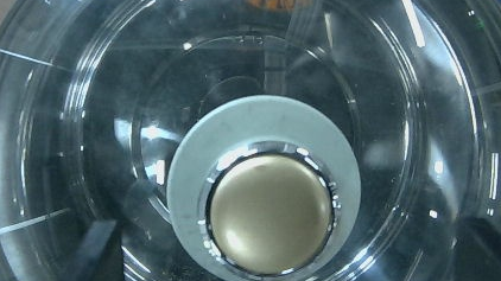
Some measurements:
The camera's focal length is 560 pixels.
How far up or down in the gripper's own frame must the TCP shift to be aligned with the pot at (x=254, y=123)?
Shift 0.026 m up.
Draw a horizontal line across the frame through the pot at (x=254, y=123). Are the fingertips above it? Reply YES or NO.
NO.
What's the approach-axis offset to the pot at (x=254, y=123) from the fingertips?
0.028 m along the approach axis.
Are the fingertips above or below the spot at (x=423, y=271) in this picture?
In the picture, the fingertips are above the spot at (x=423, y=271).
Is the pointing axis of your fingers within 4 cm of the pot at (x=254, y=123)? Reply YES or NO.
YES
